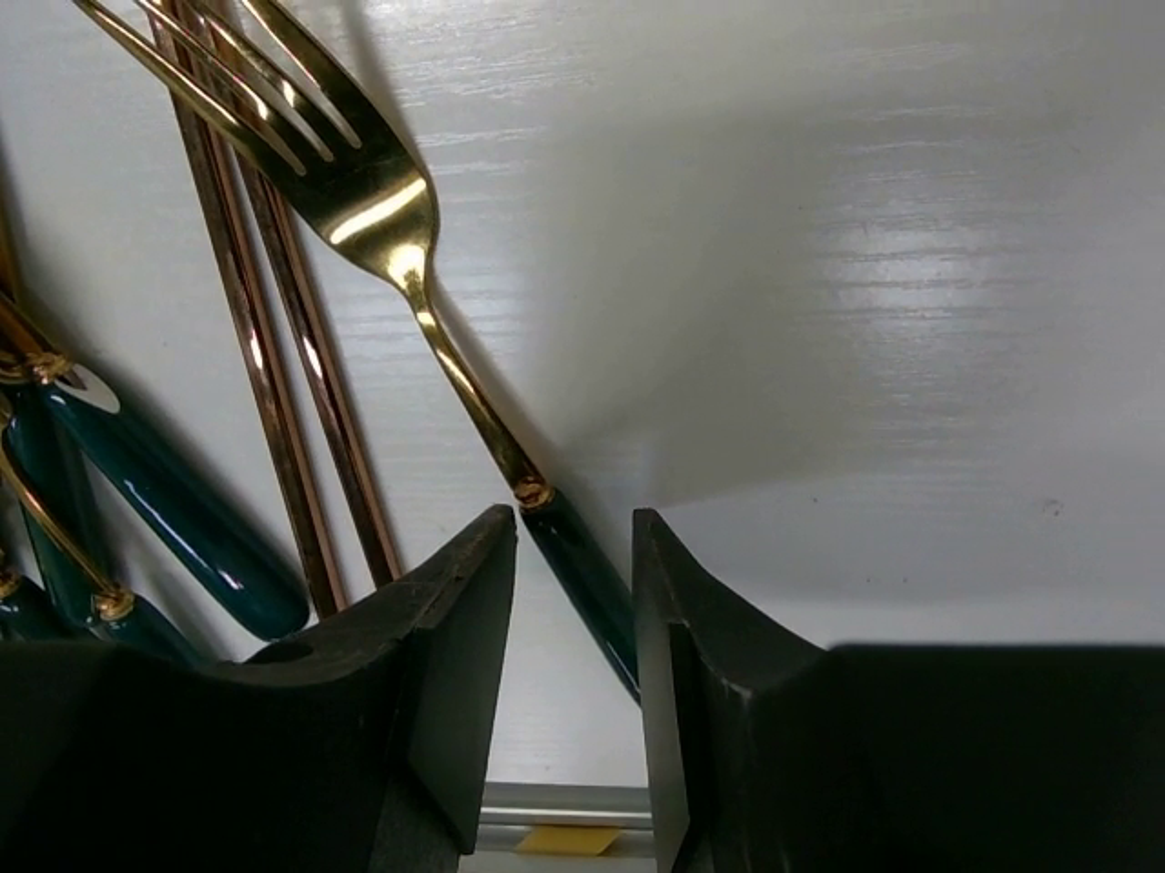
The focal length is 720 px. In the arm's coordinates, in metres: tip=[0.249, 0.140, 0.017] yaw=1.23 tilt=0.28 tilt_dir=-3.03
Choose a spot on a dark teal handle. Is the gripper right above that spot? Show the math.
Dark teal handle: pixel (601, 595)
Where the gripper would land: (574, 506)
Error right in the image ≈ 0.006 m
Error up in the image ≈ -0.023 m
Image right, in the arm's axes = (cos(yaw), sin(yaw)) = (cos(1.23), sin(1.23)) = (0.334, 0.942)
Image up, in the arm's axes = (-sin(yaw), cos(yaw)) = (-0.942, 0.334)
Move = error right · image right + error up · image up = 0.006 · (0.334, 0.942) + (-0.023) · (-0.942, 0.334) = (0.024, -0.002) m
New position = tip + move = (0.249, 0.140) + (0.024, -0.002) = (0.273, 0.138) m
Distance to move = √(0.024² + (-0.002)²) = 0.024 m
Lined up (within 0.02 m)? 0.024 ≥ 0.02, so no
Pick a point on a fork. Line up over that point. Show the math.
Fork: pixel (330, 153)
Where the gripper would land: (574, 506)
Error right in the image ≈ -0.038 m
Error up in the image ≈ 0.072 m
Image right, in the arm's axes = (cos(yaw), sin(yaw)) = (cos(1.23), sin(1.23)) = (0.334, 0.942)
Image up, in the arm's axes = (-sin(yaw), cos(yaw)) = (-0.942, 0.334)
Move = error right · image right + error up · image up = -0.038 · (0.334, 0.942) + 0.072 · (-0.942, 0.334) = (-0.081, -0.012) m
New position = tip + move = (0.249, 0.140) + (-0.081, -0.012) = (0.168, 0.128) m
Distance to move = √((-0.081)² + (-0.012)²) = 0.082 m
Lined up to begin with (within 0.02 m)? 0.082 ≥ 0.02, so no
